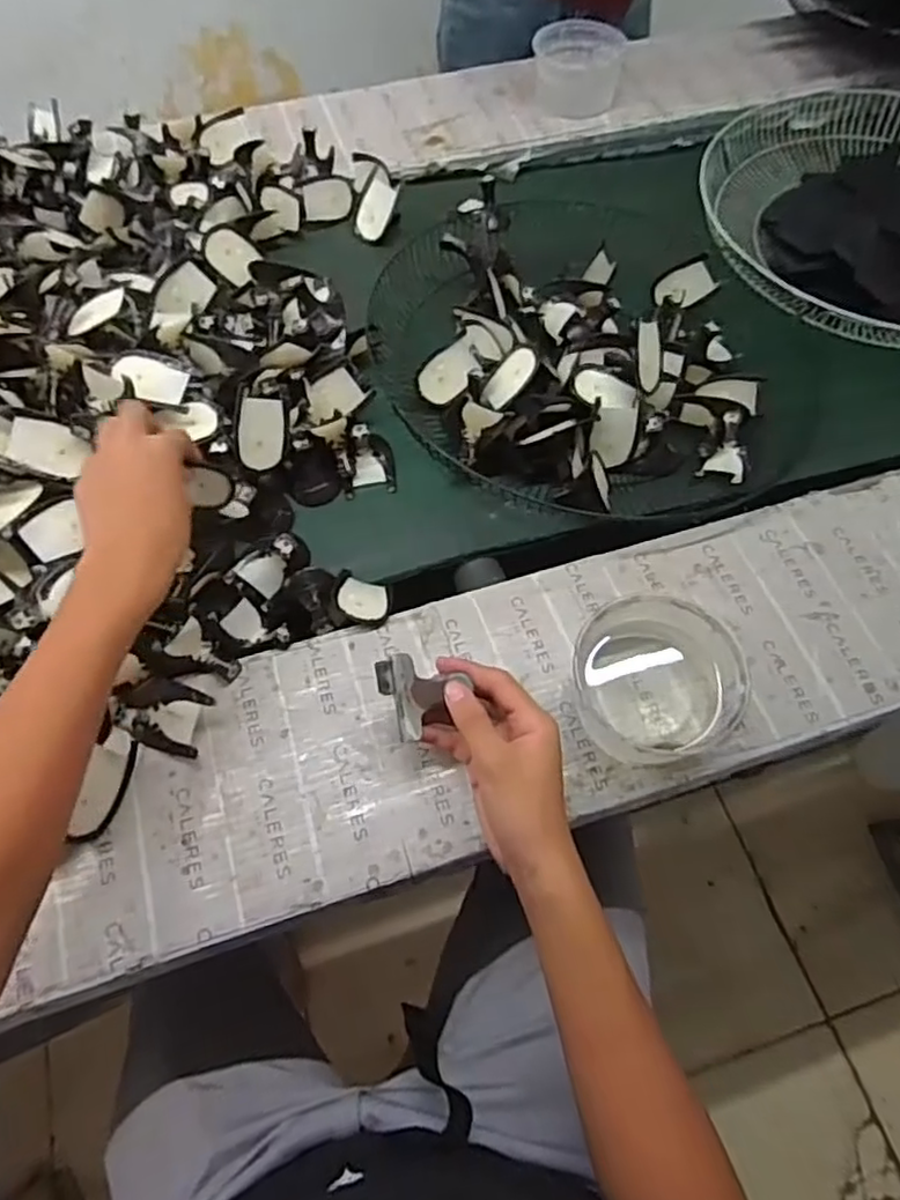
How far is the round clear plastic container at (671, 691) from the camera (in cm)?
53.0
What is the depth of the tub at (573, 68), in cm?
97.0
